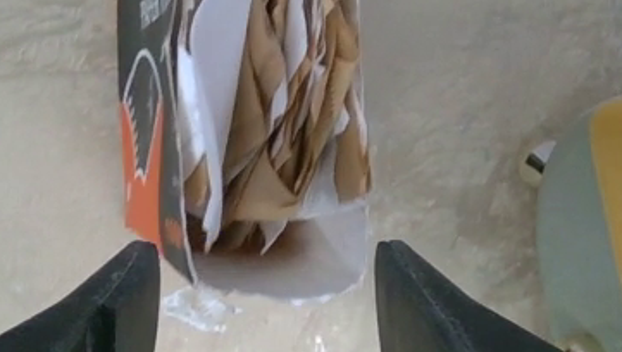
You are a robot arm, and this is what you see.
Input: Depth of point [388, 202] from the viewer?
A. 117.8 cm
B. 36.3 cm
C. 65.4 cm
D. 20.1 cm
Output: B
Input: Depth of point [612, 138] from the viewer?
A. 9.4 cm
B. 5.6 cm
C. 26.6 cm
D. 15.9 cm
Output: C
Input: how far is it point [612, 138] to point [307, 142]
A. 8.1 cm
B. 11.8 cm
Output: B
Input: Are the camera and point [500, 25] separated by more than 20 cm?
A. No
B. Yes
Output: B
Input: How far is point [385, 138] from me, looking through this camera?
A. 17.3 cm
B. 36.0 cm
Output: B
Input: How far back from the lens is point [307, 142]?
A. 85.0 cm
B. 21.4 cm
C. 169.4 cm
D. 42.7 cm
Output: B
